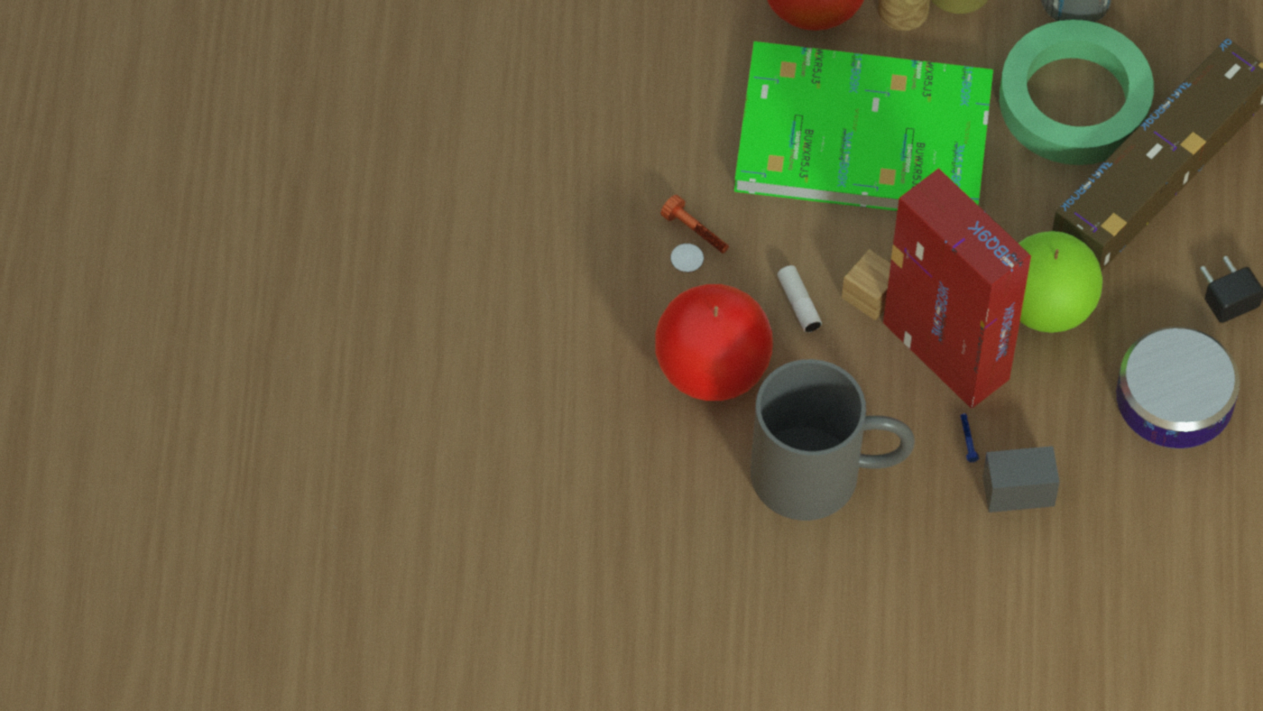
The coin at (x=686, y=258) is at a depth of 3.5 m.
In camera coordinates, the battery at (x=799, y=299) has a depth of 3.5 m.
The distance from the coin at (x=686, y=258) to pixel (x=288, y=595) is 0.4 m.
